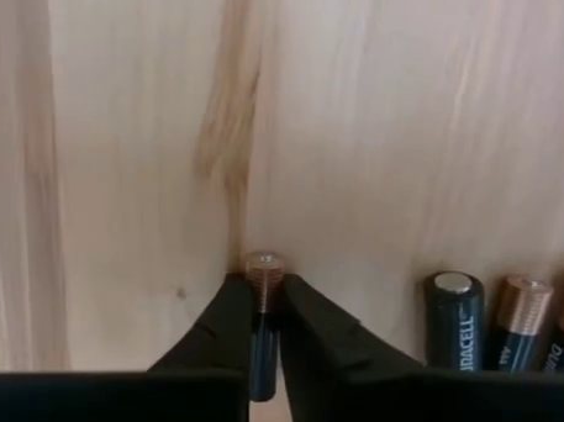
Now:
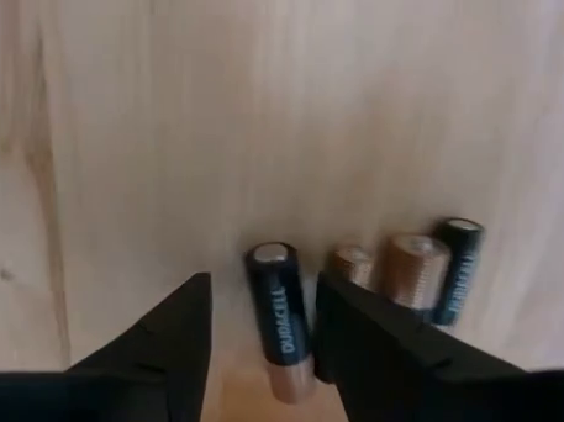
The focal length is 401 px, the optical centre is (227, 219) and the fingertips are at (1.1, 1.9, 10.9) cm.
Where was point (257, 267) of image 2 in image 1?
[437, 294]
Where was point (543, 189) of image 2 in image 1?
out of view
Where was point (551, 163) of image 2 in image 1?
out of view
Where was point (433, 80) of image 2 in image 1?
out of view
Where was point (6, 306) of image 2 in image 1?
[176, 326]
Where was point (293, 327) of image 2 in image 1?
[475, 359]
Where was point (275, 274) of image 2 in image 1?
[461, 304]
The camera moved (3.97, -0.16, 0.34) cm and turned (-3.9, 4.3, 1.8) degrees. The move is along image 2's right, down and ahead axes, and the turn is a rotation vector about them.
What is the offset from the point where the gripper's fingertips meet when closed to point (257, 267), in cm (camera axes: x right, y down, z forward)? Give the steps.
Same point in image 1: (437, 294)
Lens distortion: small
Corrected for the turn = (437, 294) rotated by (3.9, -4.3, -1.8) degrees = (400, 258)
Disparity in x = 400 - 257 = 143 px
Pixels from centre = 400 - 227 = 173 px
Depth = (focal length · move right - pixels from centre · move ahead) / disparity = (401 · 3.97 - 173 · 0.34) / 143 = (1591.97 - 58.82) / 143 = 1533.15 / 143 = 10.7 cm
Right of the camera = (x - centre x) · depth / focal length = (257 - 227) · 10.7 / 401 = 0.8 cm
Down from the camera = (y - centre y) · depth / focal length = (267 - 219) · 10.7 / 401 = 1.3 cm
Offset = (right, down, depth) - fingertips = (0.8, 1.3, 10.7) - (1.1, 1.9, 10.9) = (-0.3, -0.6, -0.2) cm
Between the fingers? yes
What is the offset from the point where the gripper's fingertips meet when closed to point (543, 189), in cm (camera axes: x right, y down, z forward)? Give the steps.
Same point in image 1: out of view, so can't triangulate
Estimated depth ≈ 11.0 cm
Right of the camera = (x - centre x) · depth / focal length = (543 - 227) · 11.0 / 401 = 8.7 cm
Down from the camera = (y - centre y) · depth / focal length = (189 - 219) · 11.0 / 401 = -0.8 cm
Offset = (right, down, depth) - fingertips = (8.7, -0.8, 11.0) - (1.1, 1.9, 10.9) = (7.6, -2.7, 0.1) cm
Between the fingers? no
